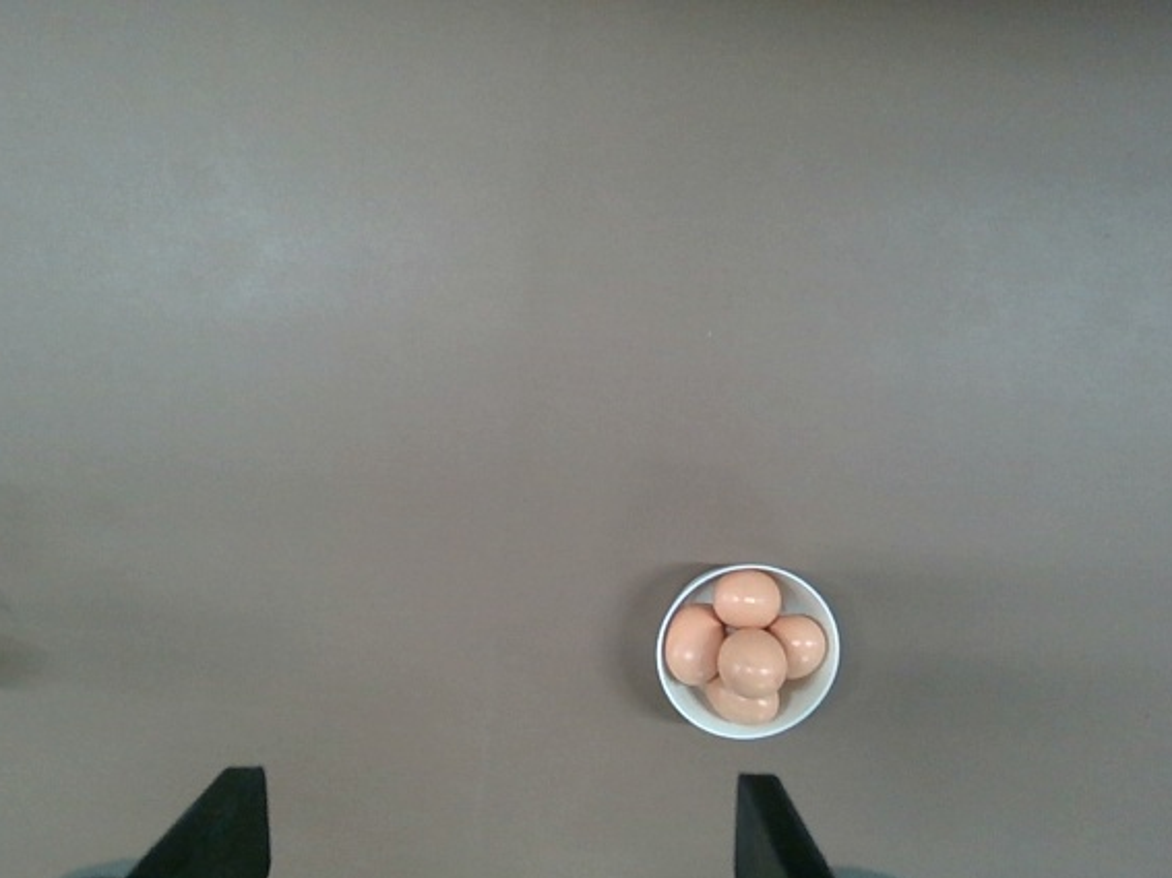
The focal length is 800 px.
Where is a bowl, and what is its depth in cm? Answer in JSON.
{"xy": [800, 697], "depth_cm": 52.6}
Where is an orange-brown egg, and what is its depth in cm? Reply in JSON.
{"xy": [800, 635], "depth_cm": 51.2}
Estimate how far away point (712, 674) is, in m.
0.519
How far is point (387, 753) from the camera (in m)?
0.579
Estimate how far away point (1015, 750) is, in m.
0.572
